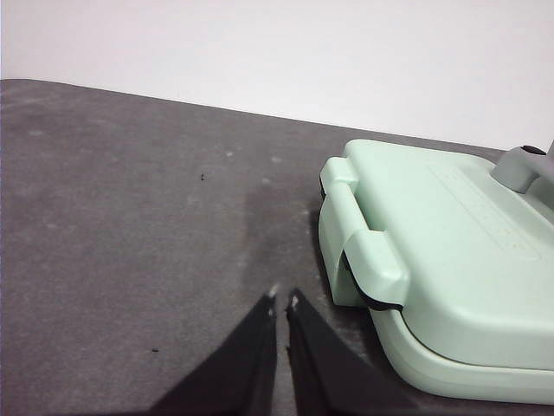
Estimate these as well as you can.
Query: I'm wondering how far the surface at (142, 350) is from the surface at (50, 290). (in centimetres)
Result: 8.4 centimetres
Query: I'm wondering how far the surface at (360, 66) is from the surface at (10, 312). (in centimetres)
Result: 61.7 centimetres
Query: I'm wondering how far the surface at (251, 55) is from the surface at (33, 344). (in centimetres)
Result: 54.8 centimetres
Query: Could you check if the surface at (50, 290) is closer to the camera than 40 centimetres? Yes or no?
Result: yes
